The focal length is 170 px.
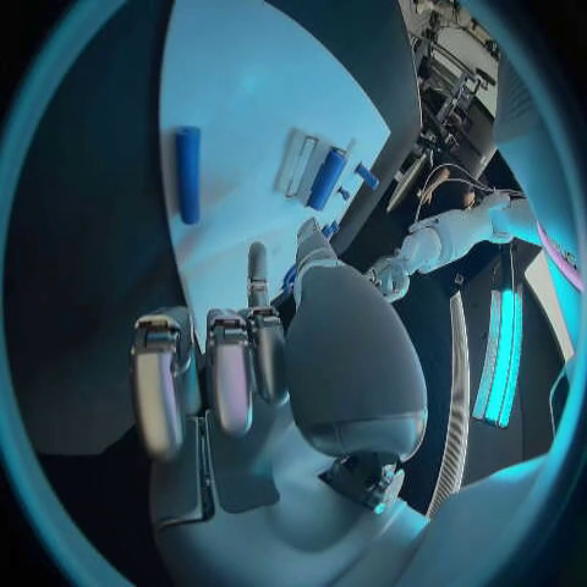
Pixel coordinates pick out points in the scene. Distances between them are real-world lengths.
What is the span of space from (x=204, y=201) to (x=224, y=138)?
4.1 centimetres

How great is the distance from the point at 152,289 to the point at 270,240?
6.07 inches

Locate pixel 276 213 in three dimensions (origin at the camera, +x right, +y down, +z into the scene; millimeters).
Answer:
(-16, -77, 192)

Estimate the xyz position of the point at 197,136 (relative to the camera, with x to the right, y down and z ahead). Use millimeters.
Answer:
(-49, -66, 65)

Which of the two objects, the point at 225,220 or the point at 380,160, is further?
the point at 380,160

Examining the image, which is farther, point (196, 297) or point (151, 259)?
point (196, 297)

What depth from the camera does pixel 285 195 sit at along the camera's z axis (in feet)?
0.550

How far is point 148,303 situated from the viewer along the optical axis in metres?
0.122

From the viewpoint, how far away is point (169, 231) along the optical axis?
0.103 metres

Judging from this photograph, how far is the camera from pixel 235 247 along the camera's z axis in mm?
177

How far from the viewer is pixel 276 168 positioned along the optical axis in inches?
5.55

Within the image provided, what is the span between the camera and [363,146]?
219 millimetres

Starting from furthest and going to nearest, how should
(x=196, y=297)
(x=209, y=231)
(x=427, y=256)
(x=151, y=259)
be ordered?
(x=427, y=256) > (x=196, y=297) > (x=209, y=231) > (x=151, y=259)

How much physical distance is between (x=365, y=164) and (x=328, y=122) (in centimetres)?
17.9

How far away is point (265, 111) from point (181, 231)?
97 millimetres

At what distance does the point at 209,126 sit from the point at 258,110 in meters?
0.037

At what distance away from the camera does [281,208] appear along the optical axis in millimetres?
192

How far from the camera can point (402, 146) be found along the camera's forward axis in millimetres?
368

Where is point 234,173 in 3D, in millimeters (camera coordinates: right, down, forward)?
(-44, -75, 113)

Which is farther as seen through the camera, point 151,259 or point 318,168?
point 318,168

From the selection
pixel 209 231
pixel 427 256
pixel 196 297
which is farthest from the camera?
pixel 427 256

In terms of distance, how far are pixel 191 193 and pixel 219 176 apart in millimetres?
31

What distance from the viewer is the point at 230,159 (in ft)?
0.336
